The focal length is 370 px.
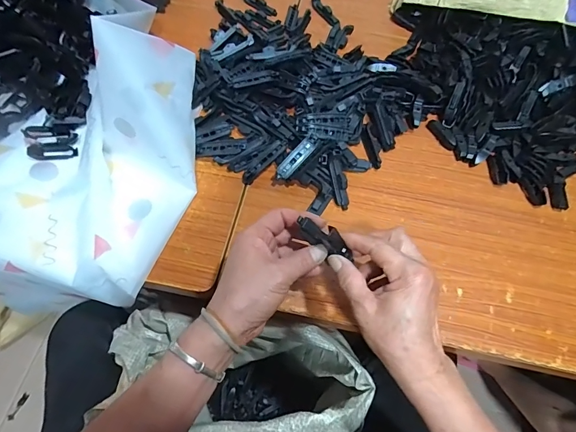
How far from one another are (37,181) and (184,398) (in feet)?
1.154

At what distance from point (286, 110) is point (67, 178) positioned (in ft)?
1.015

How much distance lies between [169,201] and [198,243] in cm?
6.5

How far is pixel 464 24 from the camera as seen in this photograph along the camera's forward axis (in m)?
0.579

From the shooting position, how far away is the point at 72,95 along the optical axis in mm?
501

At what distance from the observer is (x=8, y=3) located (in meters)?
0.523

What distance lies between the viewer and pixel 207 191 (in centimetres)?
48.2

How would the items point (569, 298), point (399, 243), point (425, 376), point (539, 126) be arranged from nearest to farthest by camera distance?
1. point (425, 376)
2. point (399, 243)
3. point (569, 298)
4. point (539, 126)

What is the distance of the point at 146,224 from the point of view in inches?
17.80

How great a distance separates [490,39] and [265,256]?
1.661 ft

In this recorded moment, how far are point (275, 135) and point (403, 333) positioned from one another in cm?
30.7

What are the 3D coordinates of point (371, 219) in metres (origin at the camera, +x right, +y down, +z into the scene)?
(0.107, 0.004, 0.470)

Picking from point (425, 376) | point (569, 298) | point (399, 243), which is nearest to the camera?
point (425, 376)

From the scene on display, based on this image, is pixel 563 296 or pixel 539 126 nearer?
pixel 563 296

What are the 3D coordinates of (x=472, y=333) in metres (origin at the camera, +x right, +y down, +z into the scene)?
(0.205, 0.131, 0.409)

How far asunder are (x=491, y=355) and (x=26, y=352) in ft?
3.384

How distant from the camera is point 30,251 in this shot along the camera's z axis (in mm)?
428

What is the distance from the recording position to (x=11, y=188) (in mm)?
455

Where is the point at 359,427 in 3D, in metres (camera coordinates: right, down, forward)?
(0.086, 0.255, 0.443)

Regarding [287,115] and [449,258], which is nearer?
[449,258]

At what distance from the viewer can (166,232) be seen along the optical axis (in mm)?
450

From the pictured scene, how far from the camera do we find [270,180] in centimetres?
49.1
